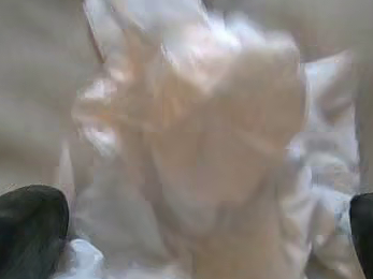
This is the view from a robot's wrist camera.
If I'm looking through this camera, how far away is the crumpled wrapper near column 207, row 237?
Roughly 9.3 cm from the viewpoint.

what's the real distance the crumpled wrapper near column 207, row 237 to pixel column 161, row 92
3.3 cm or so.

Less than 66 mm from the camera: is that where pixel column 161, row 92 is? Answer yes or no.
No

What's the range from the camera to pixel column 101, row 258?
Roughly 9.3 cm.

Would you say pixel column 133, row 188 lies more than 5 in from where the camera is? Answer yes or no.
No

